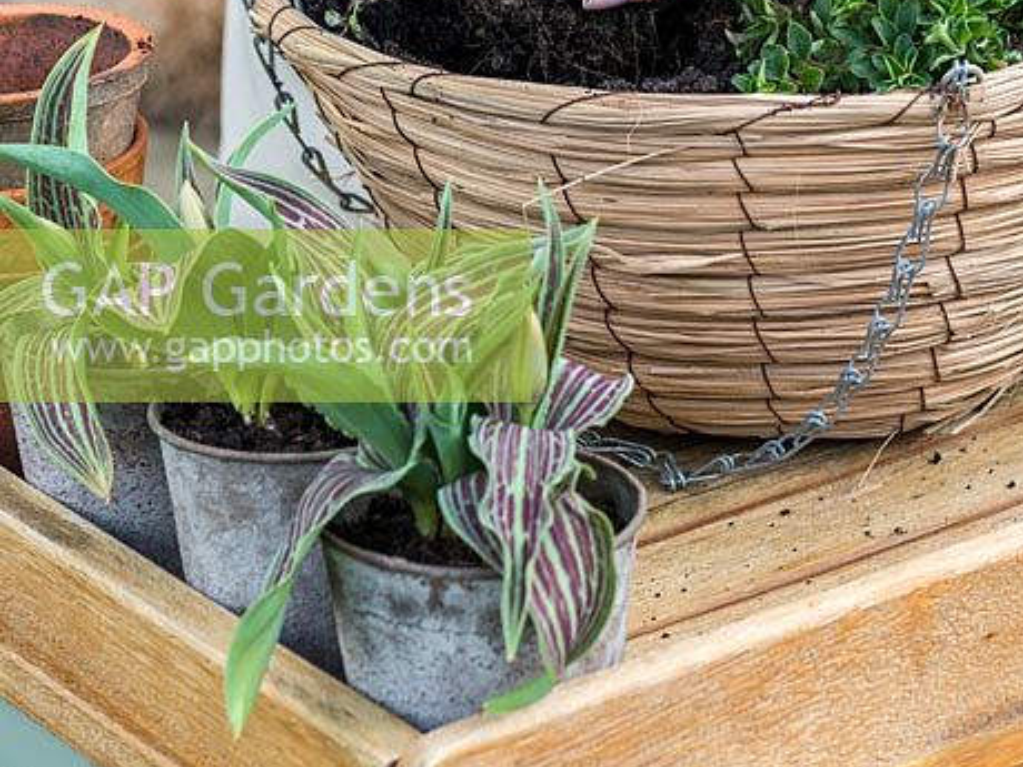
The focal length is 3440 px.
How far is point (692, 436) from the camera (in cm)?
127.6
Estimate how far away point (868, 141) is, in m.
1.132
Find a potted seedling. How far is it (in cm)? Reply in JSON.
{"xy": [243, 412], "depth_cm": 110.3}
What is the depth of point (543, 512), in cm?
101.4
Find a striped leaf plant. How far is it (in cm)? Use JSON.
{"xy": [479, 490], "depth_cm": 103.2}
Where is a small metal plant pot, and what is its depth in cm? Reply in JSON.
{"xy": [457, 621], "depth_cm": 102.8}
